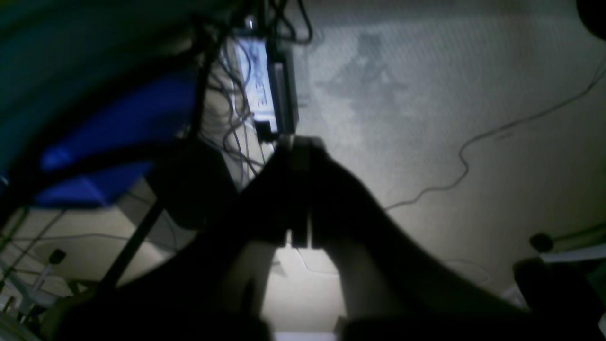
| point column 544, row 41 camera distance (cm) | 54.9 |
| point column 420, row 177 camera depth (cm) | 78.8 |
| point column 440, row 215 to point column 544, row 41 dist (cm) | 54.7 |
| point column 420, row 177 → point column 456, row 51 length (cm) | 35.7 |
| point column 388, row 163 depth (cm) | 76.2 |
